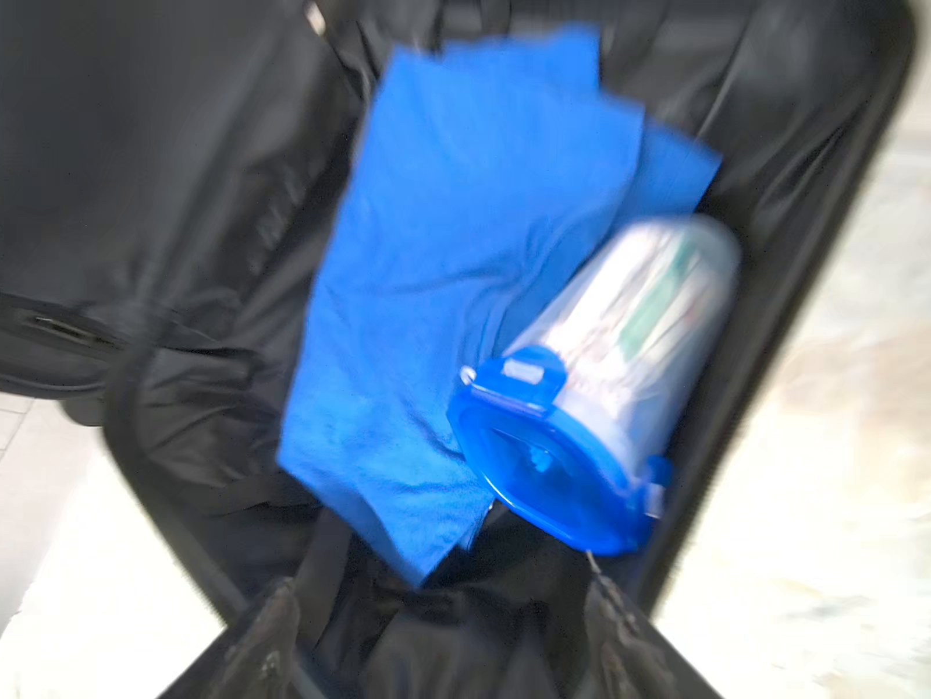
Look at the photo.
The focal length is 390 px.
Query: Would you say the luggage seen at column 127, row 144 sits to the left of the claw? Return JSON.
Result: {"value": true}
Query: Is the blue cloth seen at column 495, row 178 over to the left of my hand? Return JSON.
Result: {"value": false}
